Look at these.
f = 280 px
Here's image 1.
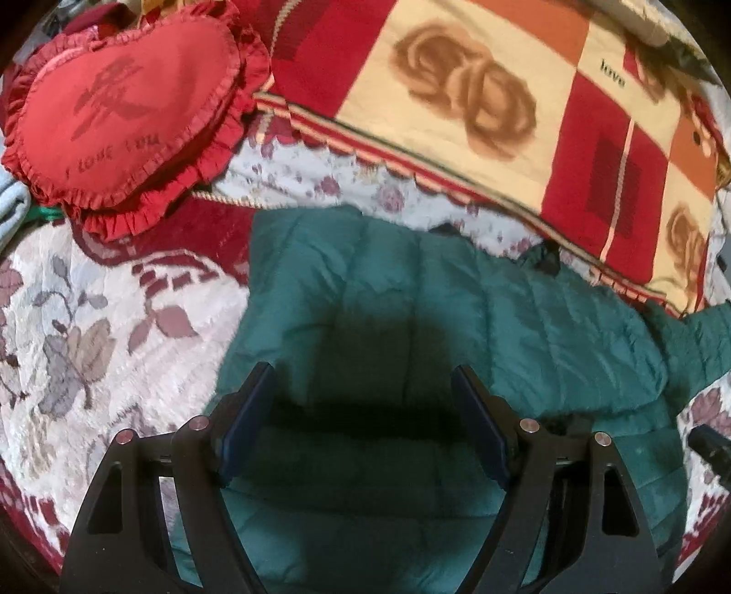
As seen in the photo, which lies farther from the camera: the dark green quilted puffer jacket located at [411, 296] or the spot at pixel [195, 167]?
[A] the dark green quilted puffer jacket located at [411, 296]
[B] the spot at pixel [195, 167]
B
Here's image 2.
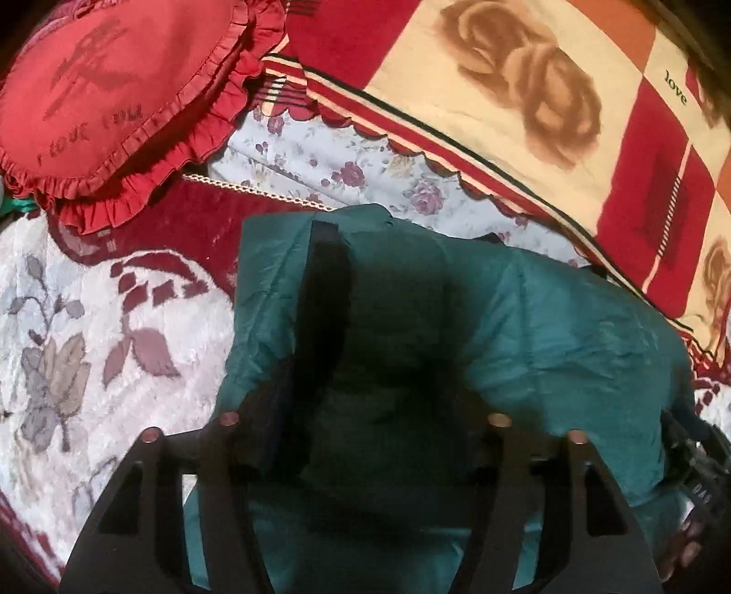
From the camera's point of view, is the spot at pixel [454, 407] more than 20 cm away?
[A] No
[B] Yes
A
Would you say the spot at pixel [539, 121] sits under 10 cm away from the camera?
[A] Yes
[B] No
B
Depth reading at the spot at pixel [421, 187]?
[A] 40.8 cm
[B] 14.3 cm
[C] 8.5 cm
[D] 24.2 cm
D
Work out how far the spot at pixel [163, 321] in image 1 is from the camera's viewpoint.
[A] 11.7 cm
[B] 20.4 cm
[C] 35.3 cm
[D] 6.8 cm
B
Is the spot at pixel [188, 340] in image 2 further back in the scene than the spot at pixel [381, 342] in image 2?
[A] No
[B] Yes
B
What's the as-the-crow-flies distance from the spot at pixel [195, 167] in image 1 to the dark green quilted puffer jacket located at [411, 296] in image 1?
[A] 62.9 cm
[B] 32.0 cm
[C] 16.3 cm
B
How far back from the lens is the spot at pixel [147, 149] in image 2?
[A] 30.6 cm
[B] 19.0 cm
B
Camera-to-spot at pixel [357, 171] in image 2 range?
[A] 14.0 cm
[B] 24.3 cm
B
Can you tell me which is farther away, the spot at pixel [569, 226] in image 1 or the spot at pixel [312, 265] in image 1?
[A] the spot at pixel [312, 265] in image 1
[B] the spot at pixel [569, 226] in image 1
B
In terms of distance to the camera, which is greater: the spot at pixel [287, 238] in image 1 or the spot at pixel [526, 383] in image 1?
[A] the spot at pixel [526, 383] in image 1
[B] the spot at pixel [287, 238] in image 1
B
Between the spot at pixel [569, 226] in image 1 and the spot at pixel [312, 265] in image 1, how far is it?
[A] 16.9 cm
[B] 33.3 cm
B
